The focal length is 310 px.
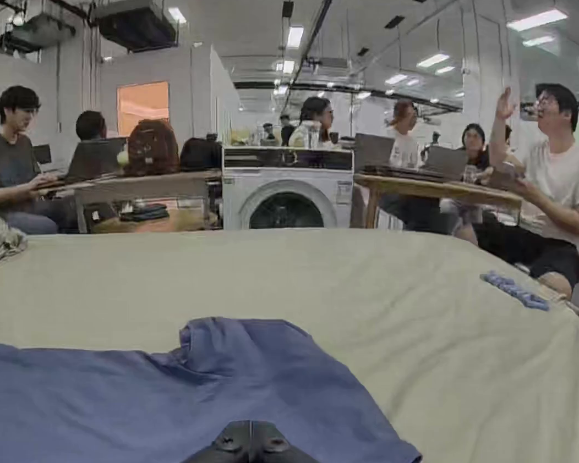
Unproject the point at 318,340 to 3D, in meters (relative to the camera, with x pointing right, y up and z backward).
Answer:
(0.041, -0.143, -0.399)

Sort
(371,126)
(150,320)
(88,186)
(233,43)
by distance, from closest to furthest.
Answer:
(150,320) → (88,186) → (233,43) → (371,126)

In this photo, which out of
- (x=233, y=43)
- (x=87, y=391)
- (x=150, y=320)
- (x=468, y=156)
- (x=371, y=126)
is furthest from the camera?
(x=371, y=126)

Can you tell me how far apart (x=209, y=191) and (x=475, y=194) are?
1314 mm

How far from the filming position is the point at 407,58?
686.2 centimetres

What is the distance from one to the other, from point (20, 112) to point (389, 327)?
190.1 centimetres

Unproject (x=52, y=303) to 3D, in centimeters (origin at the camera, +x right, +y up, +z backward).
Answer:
(-42.0, -11.4, -43.6)

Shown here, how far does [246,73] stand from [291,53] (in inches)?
46.80

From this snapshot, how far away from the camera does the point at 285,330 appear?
35.8 centimetres

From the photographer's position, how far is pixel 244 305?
483 mm

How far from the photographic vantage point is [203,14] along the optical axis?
576.5 cm

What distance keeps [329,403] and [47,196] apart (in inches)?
71.40

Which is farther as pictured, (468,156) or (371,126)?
(371,126)

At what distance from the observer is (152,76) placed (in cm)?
532.5

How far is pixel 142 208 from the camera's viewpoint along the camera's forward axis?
76.49 inches

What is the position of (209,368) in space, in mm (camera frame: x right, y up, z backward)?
(-83, -144, -299)

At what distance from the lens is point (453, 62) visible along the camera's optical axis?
5779mm

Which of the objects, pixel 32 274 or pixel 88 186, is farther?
pixel 88 186

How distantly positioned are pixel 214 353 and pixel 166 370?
0.190 feet

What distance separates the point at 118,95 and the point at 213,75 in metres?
1.921

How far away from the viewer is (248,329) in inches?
14.10

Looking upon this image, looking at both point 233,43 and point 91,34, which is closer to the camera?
point 91,34

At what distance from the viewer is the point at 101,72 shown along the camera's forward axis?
504.9 centimetres
